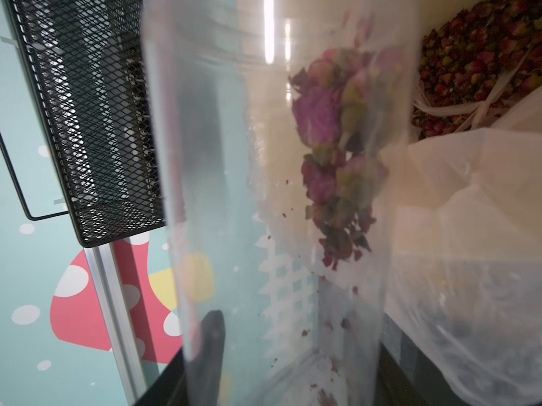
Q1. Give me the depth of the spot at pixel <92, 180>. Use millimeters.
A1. Roughly 204 millimeters.

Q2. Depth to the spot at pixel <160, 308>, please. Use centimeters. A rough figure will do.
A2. Roughly 43 centimeters.

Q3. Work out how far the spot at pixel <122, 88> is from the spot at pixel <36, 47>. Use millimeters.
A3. Roughly 54 millimeters.

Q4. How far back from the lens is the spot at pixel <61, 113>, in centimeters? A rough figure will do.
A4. Roughly 19 centimeters.

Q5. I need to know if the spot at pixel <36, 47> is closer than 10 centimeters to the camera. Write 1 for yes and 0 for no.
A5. 0

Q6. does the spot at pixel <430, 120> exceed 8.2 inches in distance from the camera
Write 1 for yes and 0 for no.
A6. 1

